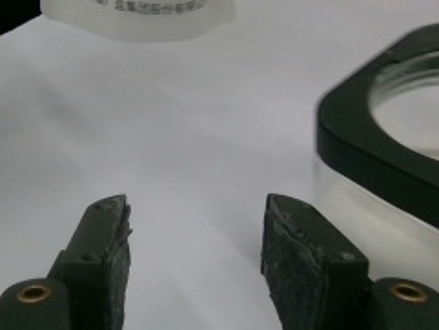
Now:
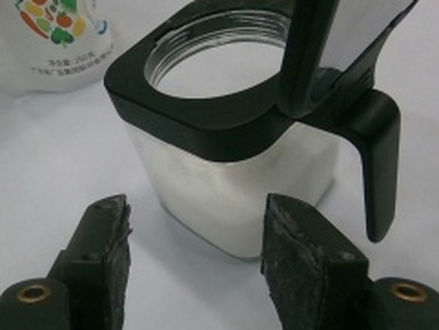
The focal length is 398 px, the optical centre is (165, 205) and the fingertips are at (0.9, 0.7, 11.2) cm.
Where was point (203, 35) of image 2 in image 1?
[427, 72]
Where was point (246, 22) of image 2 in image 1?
out of view
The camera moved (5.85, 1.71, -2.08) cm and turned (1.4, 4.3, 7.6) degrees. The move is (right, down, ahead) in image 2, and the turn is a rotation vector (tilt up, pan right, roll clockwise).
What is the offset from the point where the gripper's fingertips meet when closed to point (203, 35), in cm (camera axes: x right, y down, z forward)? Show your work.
Match in image 1: (427, 72)
Lens distortion: small
With the camera's turn undone = (427, 72) rotated by (-1.4, -4.3, -7.6) degrees = (366, 58)
Disparity in x = 366 - 203 = 163 px
Pixels from centre = 366 - 165 = 201 px
Depth = (focal length * move right - pixels from centre * move ahead) / disparity = (398 * 5.85 - 201 * (-2.08)) / 163 = (2328.3 - (-418.08)) / 163 = 2746.38 / 163 = 16.8 cm
Right of the camera = (x - centre x) * depth / focal length = (203 - 165) * 16.8 / 398 = 1.6 cm
Down from the camera = (y - centre y) * depth / focal length = (35 - 205) * 16.8 / 398 = -7.2 cm
Offset = (right, down, depth) - fingertips = (1.6, -7.2, 16.8) - (0.9, 0.7, 11.2) = (0.7, -7.9, 5.6) cm
Between the fingers? no
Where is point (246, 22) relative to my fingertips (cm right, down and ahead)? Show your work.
Match in image 1: out of view, so can't triangulate
Estimated depth ≈ 15.8 cm
Right of the camera = (x - centre x) * depth / focal length = (246 - 165) * 15.8 / 398 = 3.2 cm
Down from the camera = (y - centre y) * depth / focal length = (22 - 205) * 15.8 / 398 = -7.3 cm
Offset = (right, down, depth) - fingertips = (3.2, -7.3, 15.8) - (0.9, 0.7, 11.2) = (2.3, -8.0, 4.6) cm
Between the fingers? no
